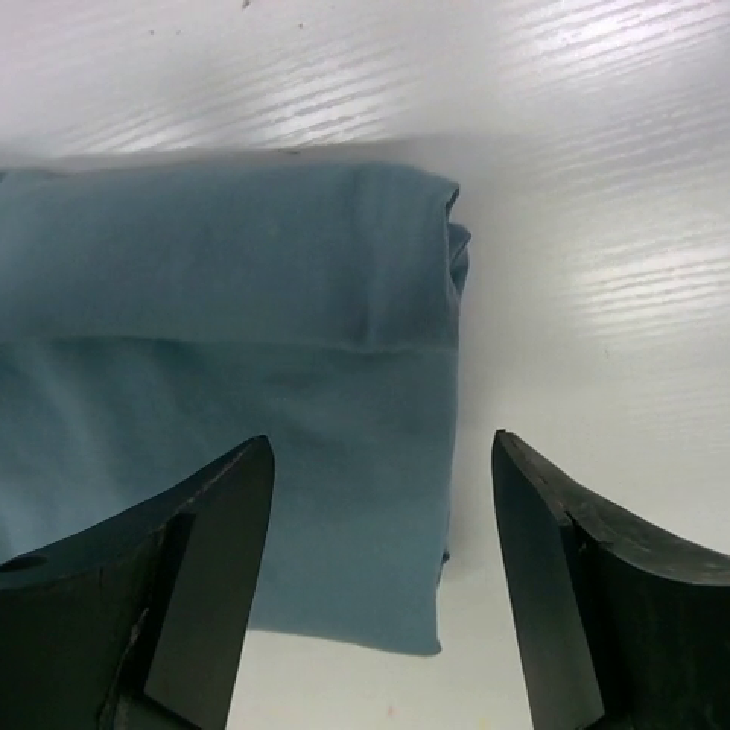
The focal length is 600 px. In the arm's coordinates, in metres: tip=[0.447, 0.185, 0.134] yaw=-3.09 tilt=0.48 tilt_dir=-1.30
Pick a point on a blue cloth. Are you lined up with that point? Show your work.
Blue cloth: at (117, 326)
Spot straight below the gripper: (408, 355)
Error right in the image ≈ -0.092 m
Error up in the image ≈ 0.014 m
Image right, in the arm's axes = (cos(yaw), sin(yaw)) = (cos(-3.09), sin(-3.09)) = (-0.999, -0.052)
Image up, in the arm's axes = (-sin(yaw), cos(yaw)) = (0.052, -0.999)
Move = error right * image right + error up * image up = -0.092 * (-0.999, -0.052) + 0.014 * (0.052, -0.999) = (0.093, -0.009) m
Target = tip + move = (0.447, 0.185) + (0.093, -0.009) = (0.540, 0.176) m
Length of the move = sqrt(0.093^2 + (-0.009)^2) = 0.093 m
Lined up (within 0.02 m)? 0.093 >= 0.02, so no
